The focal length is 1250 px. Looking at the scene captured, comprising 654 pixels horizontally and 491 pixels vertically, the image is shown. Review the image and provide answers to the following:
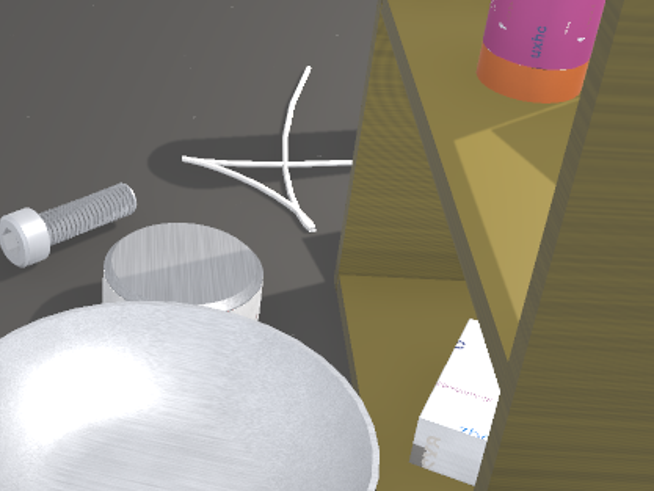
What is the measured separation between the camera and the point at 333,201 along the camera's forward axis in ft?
2.606

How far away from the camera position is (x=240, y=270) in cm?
65.6

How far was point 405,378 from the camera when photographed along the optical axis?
2.085 ft

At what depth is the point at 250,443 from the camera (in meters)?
0.587

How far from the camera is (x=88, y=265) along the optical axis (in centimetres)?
70.3

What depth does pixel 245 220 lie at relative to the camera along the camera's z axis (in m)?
0.763

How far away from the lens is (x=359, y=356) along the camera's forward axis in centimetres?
64.6

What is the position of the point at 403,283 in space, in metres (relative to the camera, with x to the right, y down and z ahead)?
(0.043, 0.021, 0.707)

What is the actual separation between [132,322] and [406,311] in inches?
6.24

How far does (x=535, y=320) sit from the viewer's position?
35.4 centimetres

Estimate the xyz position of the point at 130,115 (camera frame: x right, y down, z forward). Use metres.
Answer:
(-0.136, -0.090, 0.859)

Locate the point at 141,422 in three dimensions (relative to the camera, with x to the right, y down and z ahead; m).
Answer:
(-0.089, 0.085, 0.592)

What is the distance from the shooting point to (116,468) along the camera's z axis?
564 mm
